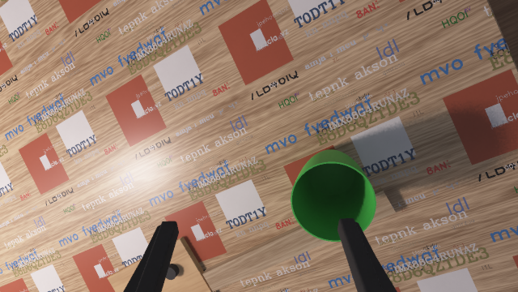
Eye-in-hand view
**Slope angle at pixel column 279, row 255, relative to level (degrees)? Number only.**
0

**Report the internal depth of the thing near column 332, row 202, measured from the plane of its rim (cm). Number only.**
10

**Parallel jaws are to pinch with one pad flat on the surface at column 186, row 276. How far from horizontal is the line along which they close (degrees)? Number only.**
90

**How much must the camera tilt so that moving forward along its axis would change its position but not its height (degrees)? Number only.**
74

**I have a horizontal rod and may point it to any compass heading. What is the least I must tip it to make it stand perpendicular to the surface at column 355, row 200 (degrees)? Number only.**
4

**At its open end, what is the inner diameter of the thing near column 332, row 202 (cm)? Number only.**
6

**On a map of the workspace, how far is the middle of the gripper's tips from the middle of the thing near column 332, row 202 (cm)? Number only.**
4

